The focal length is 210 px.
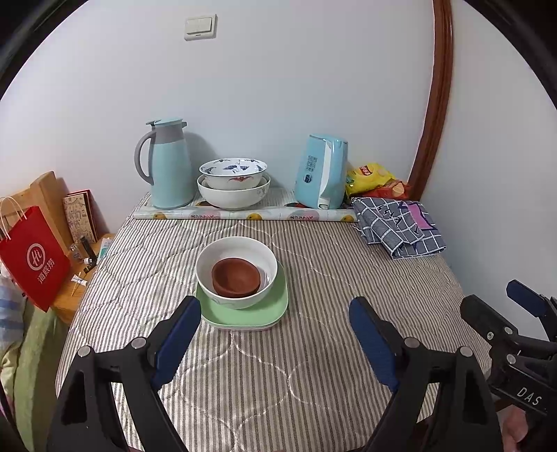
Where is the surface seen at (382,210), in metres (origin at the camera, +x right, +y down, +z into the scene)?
(0.286, -0.084, 0.520)

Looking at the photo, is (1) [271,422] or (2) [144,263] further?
(2) [144,263]

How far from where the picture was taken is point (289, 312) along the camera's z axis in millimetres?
341

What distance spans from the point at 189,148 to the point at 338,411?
716mm

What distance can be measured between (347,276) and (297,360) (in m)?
0.20

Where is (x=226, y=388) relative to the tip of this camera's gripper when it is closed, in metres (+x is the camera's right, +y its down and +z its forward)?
(-0.065, 0.162, 0.102)

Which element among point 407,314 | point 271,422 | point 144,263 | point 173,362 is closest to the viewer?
point 173,362

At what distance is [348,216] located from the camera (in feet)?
1.79

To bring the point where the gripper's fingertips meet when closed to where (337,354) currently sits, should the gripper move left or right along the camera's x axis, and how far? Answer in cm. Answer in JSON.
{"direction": "right", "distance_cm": 9.4}

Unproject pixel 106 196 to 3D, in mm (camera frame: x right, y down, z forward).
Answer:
(-638, -170, 607)

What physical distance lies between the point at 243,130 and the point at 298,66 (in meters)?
0.26

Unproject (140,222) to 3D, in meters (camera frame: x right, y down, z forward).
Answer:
(-0.353, -0.050, 0.481)

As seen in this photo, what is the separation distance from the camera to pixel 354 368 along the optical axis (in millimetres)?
265

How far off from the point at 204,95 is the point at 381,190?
0.59m

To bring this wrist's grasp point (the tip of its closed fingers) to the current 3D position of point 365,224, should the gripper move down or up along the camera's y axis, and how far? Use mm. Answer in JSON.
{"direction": "up", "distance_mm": 77}

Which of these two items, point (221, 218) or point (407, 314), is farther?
point (221, 218)

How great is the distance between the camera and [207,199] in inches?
19.63

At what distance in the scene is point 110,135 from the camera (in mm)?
478

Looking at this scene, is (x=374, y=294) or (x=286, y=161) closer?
(x=374, y=294)

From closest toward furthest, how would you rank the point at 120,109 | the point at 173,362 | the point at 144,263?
the point at 173,362, the point at 144,263, the point at 120,109

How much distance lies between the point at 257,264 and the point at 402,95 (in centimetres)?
72.8

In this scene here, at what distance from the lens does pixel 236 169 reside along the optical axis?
606 mm

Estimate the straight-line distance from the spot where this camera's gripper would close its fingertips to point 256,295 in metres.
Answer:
0.15

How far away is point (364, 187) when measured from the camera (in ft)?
1.96

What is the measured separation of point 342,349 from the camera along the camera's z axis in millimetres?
289

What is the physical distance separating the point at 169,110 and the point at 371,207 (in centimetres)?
63.8

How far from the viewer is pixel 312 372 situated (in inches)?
10.27
